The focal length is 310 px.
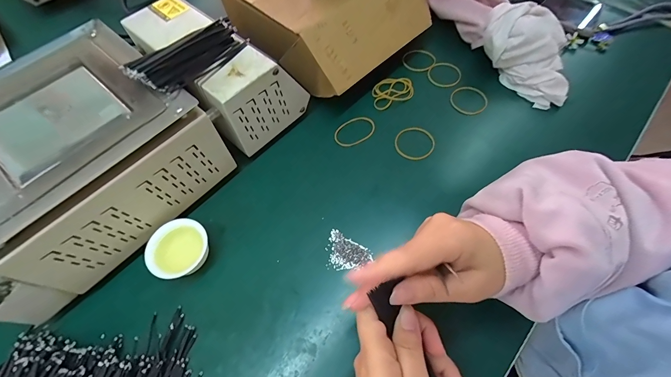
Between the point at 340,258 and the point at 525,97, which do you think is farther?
the point at 525,97

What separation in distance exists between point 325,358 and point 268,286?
0.261 feet

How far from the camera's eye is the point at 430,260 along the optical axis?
183 mm

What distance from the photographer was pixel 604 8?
0.468 meters

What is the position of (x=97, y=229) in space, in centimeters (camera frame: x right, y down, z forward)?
(-19.3, 3.3, 24.8)

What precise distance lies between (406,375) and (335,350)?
0.092 m

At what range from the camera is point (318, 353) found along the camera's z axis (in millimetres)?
258

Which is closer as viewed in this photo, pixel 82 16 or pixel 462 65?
pixel 462 65

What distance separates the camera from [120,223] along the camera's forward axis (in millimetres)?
261

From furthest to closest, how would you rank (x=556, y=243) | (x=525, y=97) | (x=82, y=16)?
(x=82, y=16) > (x=525, y=97) > (x=556, y=243)

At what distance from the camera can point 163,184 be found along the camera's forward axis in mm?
273

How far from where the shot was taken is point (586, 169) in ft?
0.793

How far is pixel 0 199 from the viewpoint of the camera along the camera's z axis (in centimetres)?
22.0

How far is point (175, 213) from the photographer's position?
301 mm

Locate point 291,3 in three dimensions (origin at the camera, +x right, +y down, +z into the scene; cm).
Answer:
(-5.2, -21.7, 35.9)

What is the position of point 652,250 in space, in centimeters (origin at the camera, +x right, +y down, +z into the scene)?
(22.7, 4.4, 21.9)

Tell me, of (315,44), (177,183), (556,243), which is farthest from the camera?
(315,44)

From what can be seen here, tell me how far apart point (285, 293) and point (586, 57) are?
522 mm

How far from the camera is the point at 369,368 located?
0.604 ft

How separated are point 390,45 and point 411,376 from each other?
0.341m

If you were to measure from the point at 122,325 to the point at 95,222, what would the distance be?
99 millimetres

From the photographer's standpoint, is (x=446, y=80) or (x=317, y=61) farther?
(x=446, y=80)

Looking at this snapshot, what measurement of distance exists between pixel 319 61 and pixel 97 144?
0.723 feet
